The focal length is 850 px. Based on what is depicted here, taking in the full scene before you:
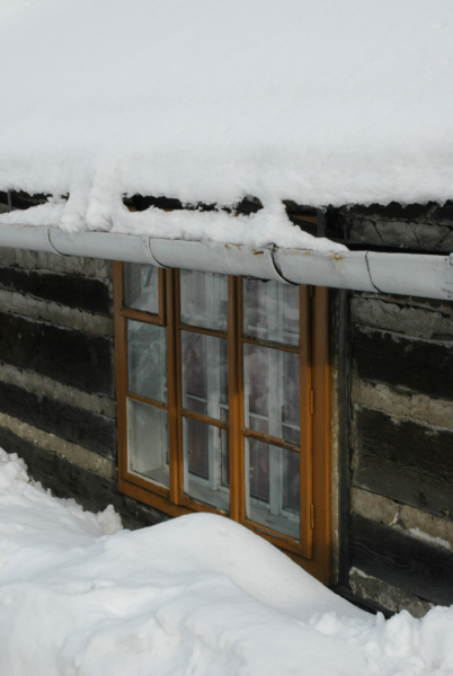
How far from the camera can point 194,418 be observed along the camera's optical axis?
14.3ft

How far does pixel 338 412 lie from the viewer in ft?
11.6

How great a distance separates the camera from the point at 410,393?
3.24 meters

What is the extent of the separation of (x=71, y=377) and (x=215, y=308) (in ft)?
4.57

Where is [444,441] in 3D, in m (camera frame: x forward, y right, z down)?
(3.13, 0.81, 0.38)

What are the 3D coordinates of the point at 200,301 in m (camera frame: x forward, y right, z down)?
(4.34, -0.14, -0.19)

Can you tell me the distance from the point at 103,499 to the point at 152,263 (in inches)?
84.6

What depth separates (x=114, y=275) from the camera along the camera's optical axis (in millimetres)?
4691

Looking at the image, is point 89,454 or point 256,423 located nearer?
point 256,423

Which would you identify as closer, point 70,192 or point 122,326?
point 70,192

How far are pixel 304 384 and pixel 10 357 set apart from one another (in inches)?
114

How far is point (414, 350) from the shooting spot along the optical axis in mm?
3201

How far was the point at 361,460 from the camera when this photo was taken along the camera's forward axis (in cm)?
349

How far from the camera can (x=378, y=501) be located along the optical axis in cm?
344

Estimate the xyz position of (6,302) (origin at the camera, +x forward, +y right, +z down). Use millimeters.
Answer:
(5824, -1514, -244)

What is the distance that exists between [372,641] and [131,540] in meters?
1.09

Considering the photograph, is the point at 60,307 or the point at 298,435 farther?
the point at 60,307

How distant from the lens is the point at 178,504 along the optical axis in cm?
446

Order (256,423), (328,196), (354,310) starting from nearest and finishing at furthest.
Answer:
(328,196)
(354,310)
(256,423)

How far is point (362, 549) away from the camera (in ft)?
11.6

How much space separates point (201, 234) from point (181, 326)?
124 centimetres

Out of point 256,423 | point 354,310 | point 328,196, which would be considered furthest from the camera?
point 256,423

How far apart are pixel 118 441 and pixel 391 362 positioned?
2.06 metres
